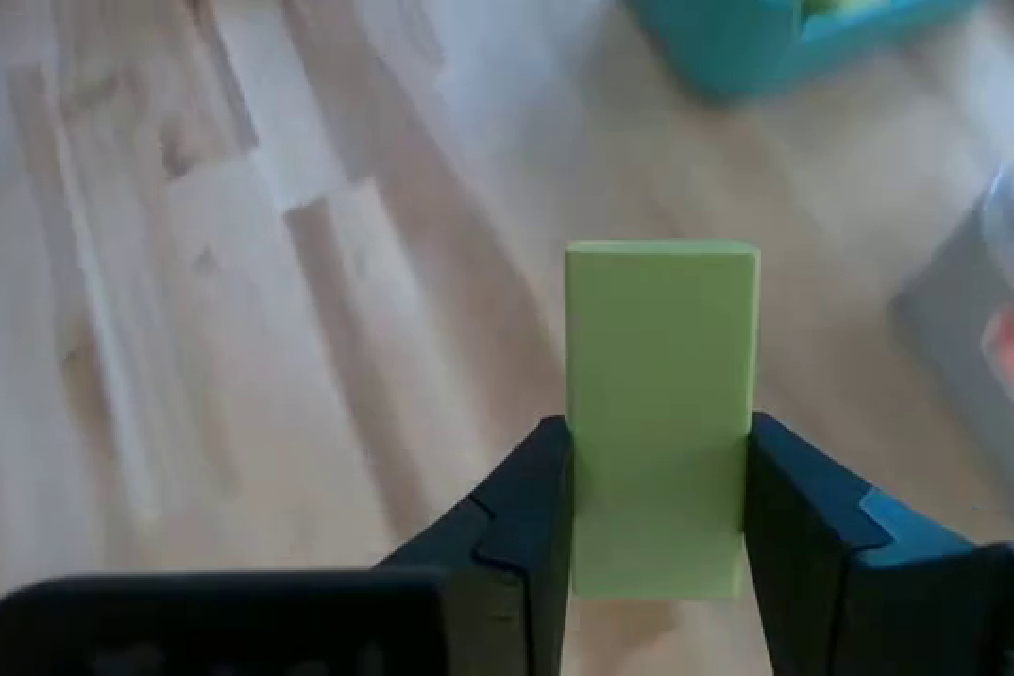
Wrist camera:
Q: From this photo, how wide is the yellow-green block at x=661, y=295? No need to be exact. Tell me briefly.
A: 28 mm
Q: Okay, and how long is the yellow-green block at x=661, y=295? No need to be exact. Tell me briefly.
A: Around 58 mm, longest side.
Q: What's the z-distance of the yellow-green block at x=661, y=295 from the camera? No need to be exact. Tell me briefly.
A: The yellow-green block at x=661, y=295 sits about 92 mm away.
